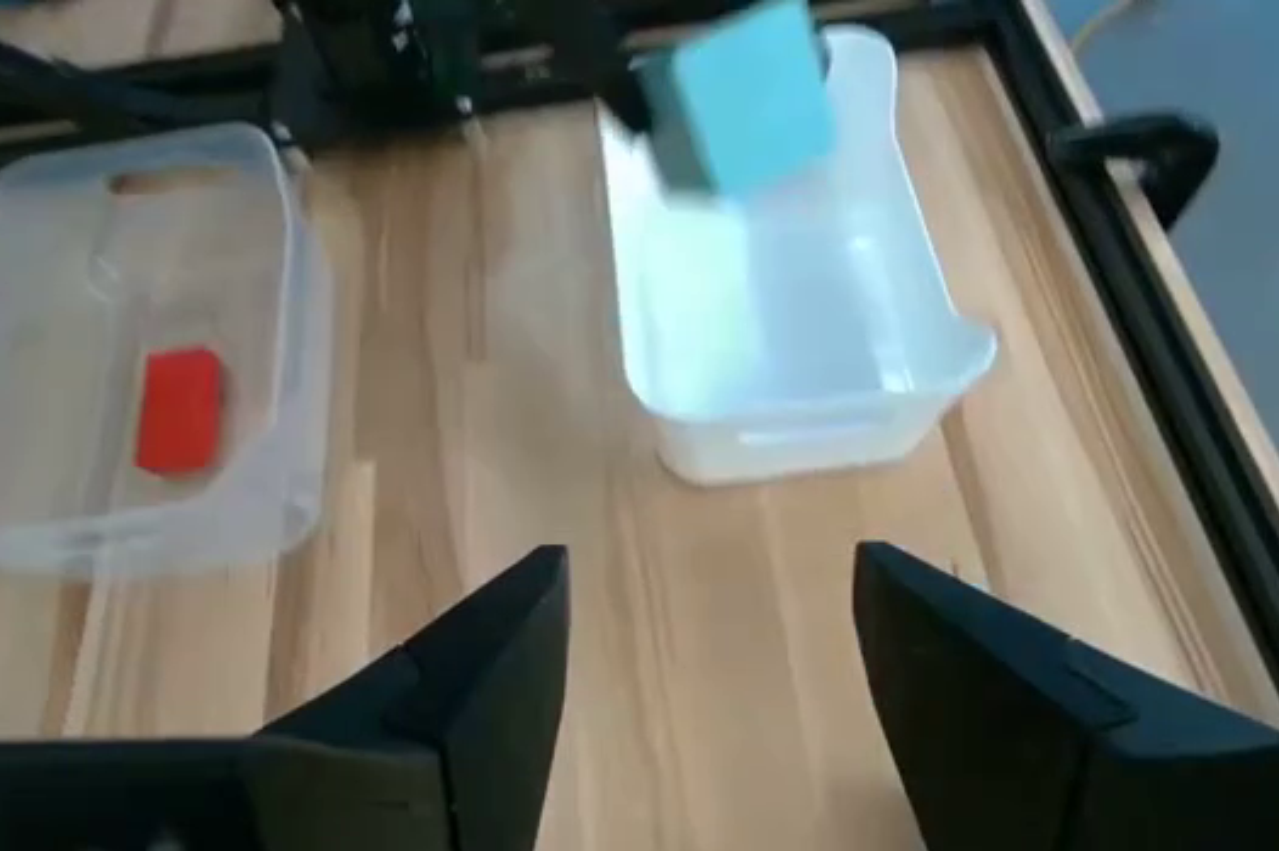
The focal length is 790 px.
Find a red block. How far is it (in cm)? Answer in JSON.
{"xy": [181, 392], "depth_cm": 38.5}
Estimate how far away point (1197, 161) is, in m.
0.402
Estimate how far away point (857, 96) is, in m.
0.381
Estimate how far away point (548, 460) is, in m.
0.373
